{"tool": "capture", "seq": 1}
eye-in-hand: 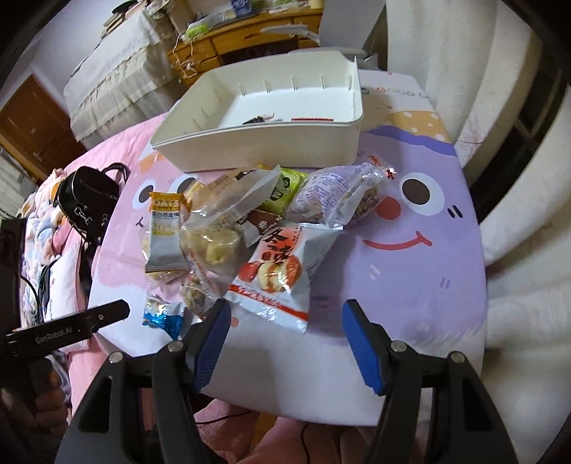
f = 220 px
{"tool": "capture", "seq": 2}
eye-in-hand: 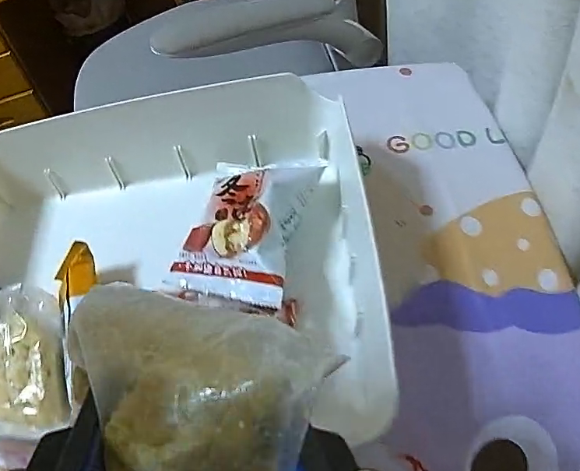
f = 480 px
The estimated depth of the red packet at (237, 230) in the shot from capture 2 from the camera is 29.4cm.
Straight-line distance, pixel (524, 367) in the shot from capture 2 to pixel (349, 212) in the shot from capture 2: 15.5cm.
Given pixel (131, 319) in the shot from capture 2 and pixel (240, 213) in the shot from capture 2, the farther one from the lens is pixel (240, 213) in the shot from capture 2.
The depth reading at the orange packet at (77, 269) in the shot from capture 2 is 30.3cm.
